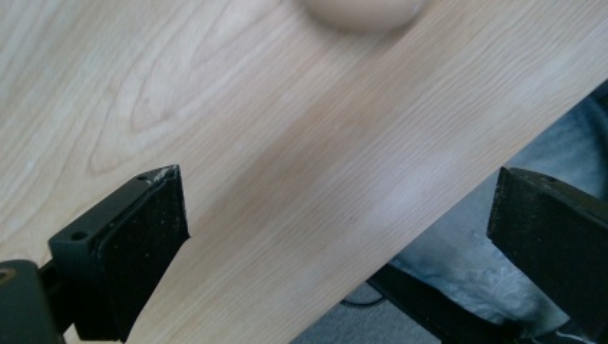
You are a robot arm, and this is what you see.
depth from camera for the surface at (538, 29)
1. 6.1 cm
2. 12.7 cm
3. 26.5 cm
2. 12.7 cm
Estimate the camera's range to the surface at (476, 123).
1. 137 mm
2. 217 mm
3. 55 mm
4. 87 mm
1. 137 mm
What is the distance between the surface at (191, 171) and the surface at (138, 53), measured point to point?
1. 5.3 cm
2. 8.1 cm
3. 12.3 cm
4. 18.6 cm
1. 5.3 cm
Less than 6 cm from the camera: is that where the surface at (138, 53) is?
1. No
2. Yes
1. No
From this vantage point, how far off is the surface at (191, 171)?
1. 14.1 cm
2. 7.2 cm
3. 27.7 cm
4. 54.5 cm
1. 14.1 cm
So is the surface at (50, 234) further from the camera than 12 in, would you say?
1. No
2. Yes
1. No
